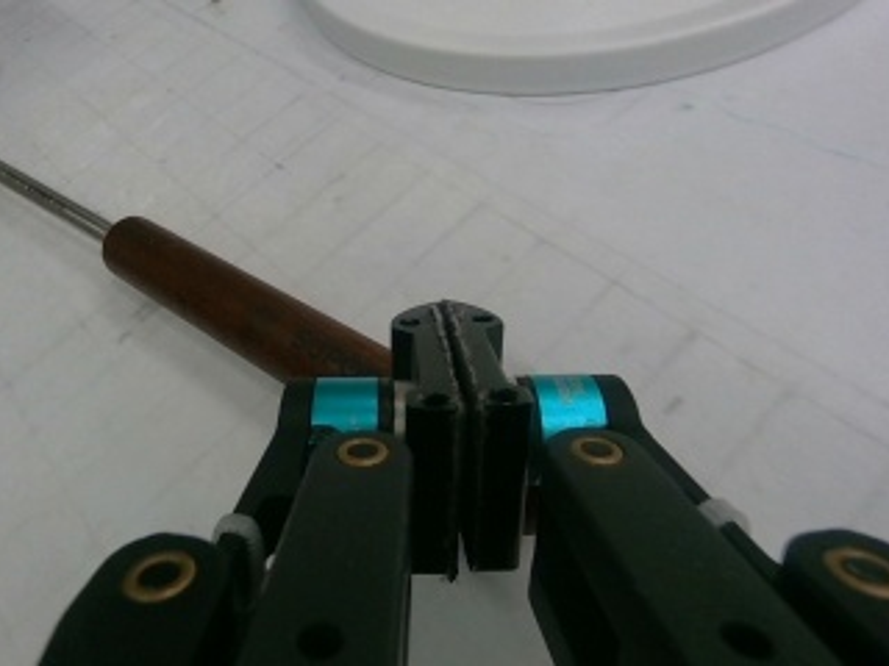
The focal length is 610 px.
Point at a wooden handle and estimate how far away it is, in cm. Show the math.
Location: (218, 298)
Endpoints: (224, 346), (260, 280)
Size in pixels = sqrt((260 - 224)^2 + (346 - 280)^2) = 75 px
True size ≈ 1.7 cm
Distance = focal length * true size / size in pixels = 610 * 1.7 / 75 = 13.8 cm
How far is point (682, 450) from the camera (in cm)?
11.2
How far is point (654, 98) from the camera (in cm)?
15.9
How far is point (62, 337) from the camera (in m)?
0.163
